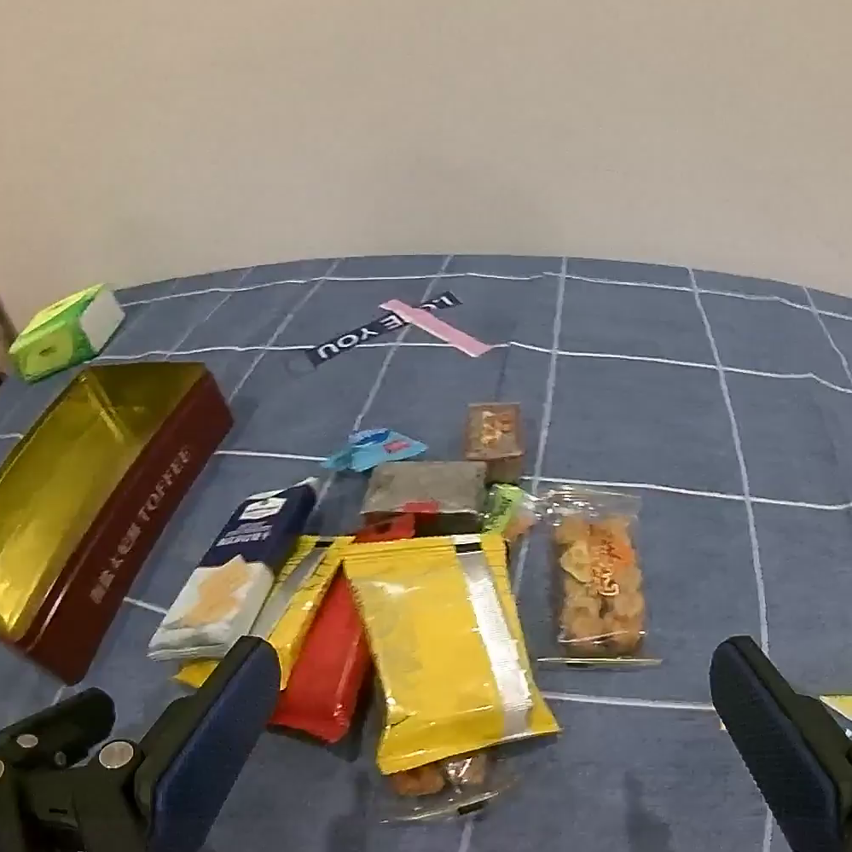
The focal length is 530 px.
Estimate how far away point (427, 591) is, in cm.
21.3
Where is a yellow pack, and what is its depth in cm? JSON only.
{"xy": [437, 609], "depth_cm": 20.8}
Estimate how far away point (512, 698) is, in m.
0.19
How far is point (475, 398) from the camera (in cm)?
34.9
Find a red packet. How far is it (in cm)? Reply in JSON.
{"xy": [319, 698], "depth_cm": 19.3}
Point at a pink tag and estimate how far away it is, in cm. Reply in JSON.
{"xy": [423, 320], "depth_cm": 42.1}
